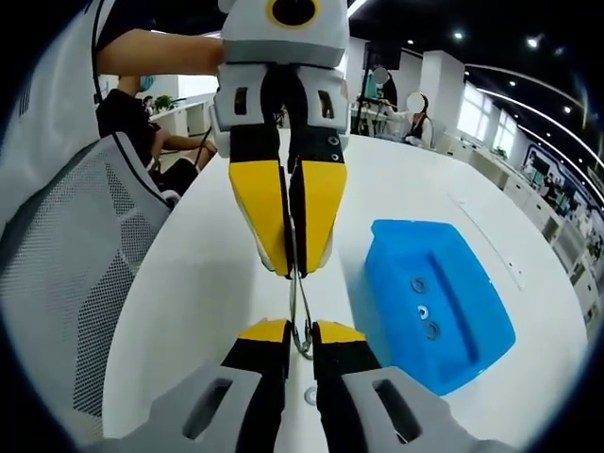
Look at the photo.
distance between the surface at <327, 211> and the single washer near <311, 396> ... 13 cm
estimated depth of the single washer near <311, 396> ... 11 cm
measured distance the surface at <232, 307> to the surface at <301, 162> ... 14 cm
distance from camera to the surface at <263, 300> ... 17 cm
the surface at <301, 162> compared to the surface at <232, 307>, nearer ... the surface at <301, 162>
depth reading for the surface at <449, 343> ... 14 cm
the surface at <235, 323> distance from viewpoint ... 15 cm
